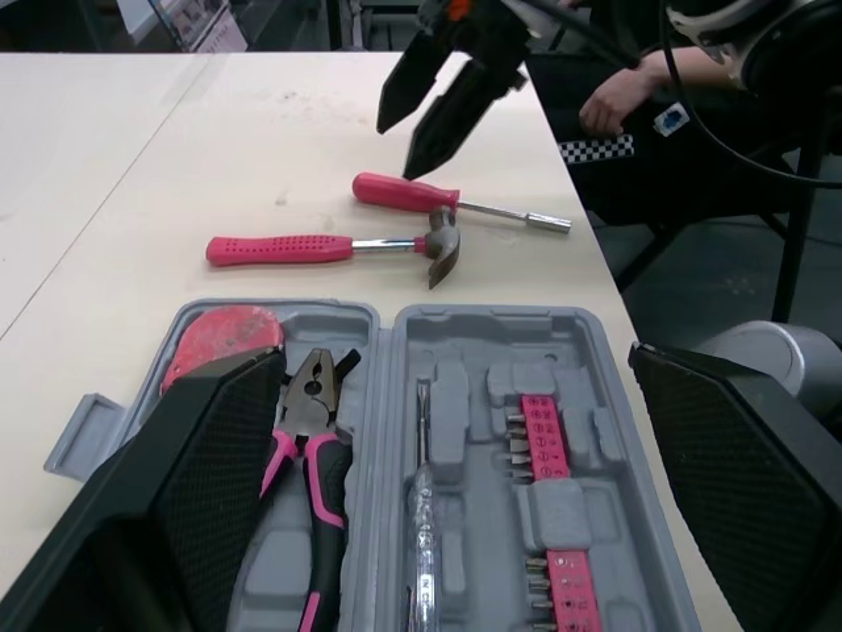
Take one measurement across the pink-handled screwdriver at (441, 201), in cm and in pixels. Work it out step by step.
True size ≈ 16.5 cm
Opposite edges: (352, 185), (571, 225)
Size in pixels = √((571 - 352)² + (225 - 185)²) = 223 px
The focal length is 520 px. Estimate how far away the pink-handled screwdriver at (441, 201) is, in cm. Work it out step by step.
Depth = focal length × true size / size in pixels = 520 × 16.5 / 223 = 38.5 cm
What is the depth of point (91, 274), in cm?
34.9
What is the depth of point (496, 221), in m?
0.385
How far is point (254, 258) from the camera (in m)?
0.348
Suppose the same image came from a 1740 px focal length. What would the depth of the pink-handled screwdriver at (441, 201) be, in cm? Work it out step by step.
Depth = focal length × true size / size in pixels = 1740 × 16.5 / 223 = 128.7 cm
